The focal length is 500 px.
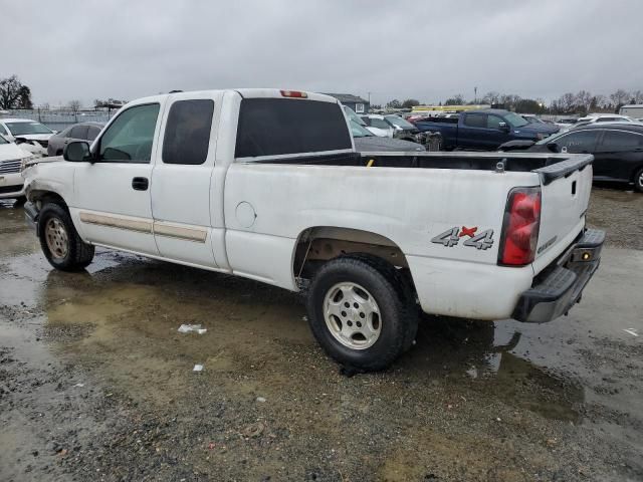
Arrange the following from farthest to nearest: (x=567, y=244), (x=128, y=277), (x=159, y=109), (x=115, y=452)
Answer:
(x=128, y=277) → (x=159, y=109) → (x=567, y=244) → (x=115, y=452)

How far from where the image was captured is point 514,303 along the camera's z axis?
2855 mm

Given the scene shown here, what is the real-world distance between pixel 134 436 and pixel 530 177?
2.64m

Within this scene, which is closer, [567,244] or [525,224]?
[525,224]

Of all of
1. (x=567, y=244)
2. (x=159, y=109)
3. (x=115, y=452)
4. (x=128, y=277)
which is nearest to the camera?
(x=115, y=452)

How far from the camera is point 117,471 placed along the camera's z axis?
2584 mm

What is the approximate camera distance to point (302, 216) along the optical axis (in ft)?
11.4

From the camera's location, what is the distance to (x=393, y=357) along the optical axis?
3344 millimetres

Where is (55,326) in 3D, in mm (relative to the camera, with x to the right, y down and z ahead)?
(-2322, 751, 4402)

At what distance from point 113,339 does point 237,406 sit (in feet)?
5.04

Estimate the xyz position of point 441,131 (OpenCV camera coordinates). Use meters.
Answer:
(4.52, -4.14, 18.97)

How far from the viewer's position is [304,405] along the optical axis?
316 centimetres

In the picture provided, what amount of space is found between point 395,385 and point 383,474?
877 mm

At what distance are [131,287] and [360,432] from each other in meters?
3.42

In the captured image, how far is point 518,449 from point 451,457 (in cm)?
38

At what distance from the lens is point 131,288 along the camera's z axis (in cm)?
536

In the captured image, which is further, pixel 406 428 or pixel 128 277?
pixel 128 277

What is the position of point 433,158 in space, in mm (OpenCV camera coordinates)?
(1070, -792, 4812)

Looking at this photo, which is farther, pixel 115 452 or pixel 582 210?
pixel 582 210

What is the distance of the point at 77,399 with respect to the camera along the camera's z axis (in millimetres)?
3256

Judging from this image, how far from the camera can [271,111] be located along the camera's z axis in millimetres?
4320

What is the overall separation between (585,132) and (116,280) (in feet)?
35.9

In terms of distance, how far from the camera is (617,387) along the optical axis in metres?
3.35
